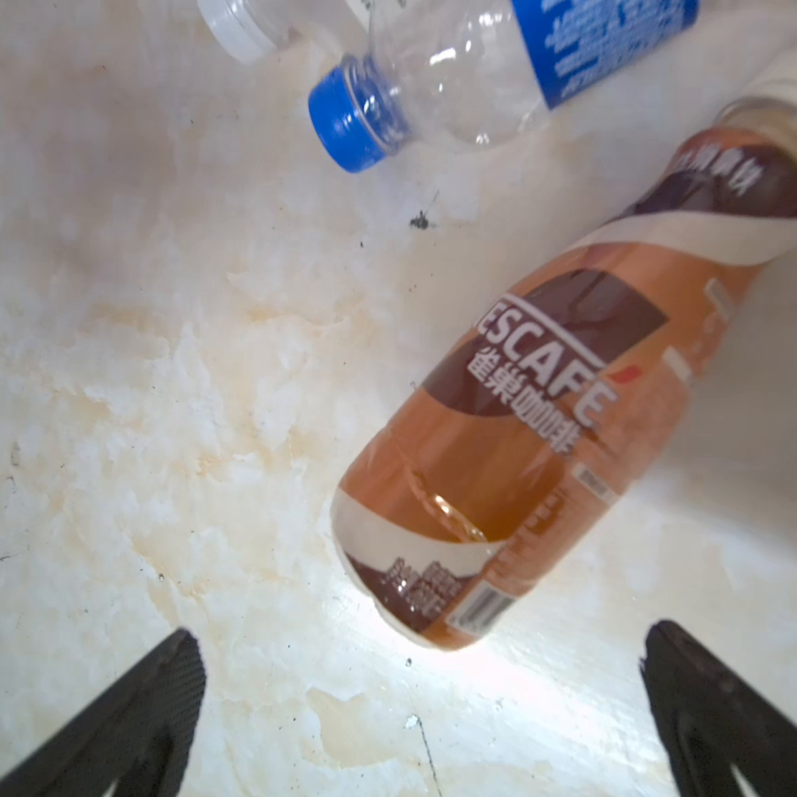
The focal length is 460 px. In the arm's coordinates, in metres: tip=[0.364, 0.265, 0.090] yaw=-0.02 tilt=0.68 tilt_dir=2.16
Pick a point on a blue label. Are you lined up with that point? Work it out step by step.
Blue label: at (584, 38)
Where the gripper would land if lowered vertically: (437, 627)
Gap right in the image ~ 0.034 m
Gap up in the image ~ 0.137 m
Image right, in the arm's axes = (cos(yaw), sin(yaw)) = (cos(-0.02), sin(-0.02)) = (1.000, -0.020)
Image up, in the arm's axes = (-sin(yaw), cos(yaw)) = (0.020, 1.000)
Move = gap right * image right + gap up * image up = 0.034 * (1.000, -0.020) + 0.137 * (0.020, 1.000) = (0.037, 0.136) m
New position = tip + move = (0.364, 0.265) + (0.037, 0.136) = (0.401, 0.401) m
Distance to move = sqrt(0.037**2 + 0.136**2) = 0.141 m
Lined up (within 0.02 m)? 0.141 >= 0.02, so no
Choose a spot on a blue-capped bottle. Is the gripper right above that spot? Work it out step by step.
Blue-capped bottle: at (461, 77)
Where the gripper would land if lowered vertically: (437, 627)
Gap right in the image ~ -0.001 m
Gap up in the image ~ 0.139 m
Image right, in the arm's axes = (cos(yaw), sin(yaw)) = (cos(-0.02), sin(-0.02)) = (1.000, -0.020)
Image up, in the arm's axes = (-sin(yaw), cos(yaw)) = (0.020, 1.000)
Move = gap right * image right + gap up * image up = -0.001 * (1.000, -0.020) + 0.139 * (0.020, 1.000) = (0.002, 0.139) m
New position = tip + move = (0.364, 0.265) + (0.002, 0.139) = (0.366, 0.404) m
Distance to move = sqrt(0.002**2 + 0.139**2) = 0.139 m
Lined up (within 0.02 m)? 0.139 >= 0.02, so no
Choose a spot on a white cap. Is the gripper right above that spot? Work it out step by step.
White cap: at (243, 49)
Where the gripper would land if lowered vertically: (437, 627)
Gap right in the image ~ -0.090 m
Gap up in the image ~ 0.178 m
Image right, in the arm's axes = (cos(yaw), sin(yaw)) = (cos(-0.02), sin(-0.02)) = (1.000, -0.020)
Image up, in the arm's axes = (-sin(yaw), cos(yaw)) = (0.020, 1.000)
Move = gap right * image right + gap up * image up = -0.090 * (1.000, -0.020) + 0.178 * (0.020, 1.000) = (-0.086, 0.180) m
New position = tip + move = (0.364, 0.265) + (-0.086, 0.180) = (0.278, 0.445) m
Distance to move = sqrt((-0.086)**2 + 0.180**2) = 0.199 m
Lined up (within 0.02 m)? 0.199 >= 0.02, so no
